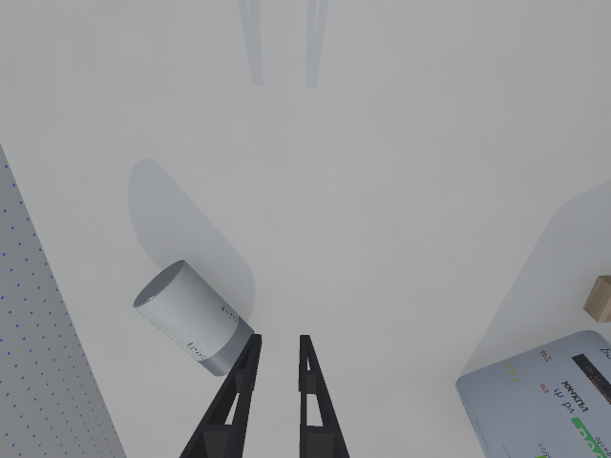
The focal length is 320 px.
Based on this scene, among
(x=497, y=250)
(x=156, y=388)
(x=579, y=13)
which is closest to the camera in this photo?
(x=579, y=13)

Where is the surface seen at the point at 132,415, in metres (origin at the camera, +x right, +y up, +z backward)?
(-0.139, -0.150, -0.254)

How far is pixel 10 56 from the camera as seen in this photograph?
132mm

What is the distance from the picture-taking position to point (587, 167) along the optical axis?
5.80 inches

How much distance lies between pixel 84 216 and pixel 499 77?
0.681 feet

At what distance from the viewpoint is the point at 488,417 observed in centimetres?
19.2

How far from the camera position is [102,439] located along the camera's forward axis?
57.0 cm

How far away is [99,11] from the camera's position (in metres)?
0.123

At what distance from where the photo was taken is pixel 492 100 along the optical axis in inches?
5.30

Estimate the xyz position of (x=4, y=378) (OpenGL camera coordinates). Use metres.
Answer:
(-0.350, -0.174, -0.368)

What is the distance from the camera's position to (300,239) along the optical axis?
170mm

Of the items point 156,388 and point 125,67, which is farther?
point 156,388

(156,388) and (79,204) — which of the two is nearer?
(79,204)

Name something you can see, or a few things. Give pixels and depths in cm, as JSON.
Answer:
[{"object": "battery", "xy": [195, 317], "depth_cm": 16.1}, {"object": "bin", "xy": [544, 401], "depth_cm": 18.1}]

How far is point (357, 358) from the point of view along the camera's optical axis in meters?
0.214

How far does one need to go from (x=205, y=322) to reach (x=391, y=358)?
12.6cm

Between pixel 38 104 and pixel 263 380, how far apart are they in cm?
20.6

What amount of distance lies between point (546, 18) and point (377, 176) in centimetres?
8.5
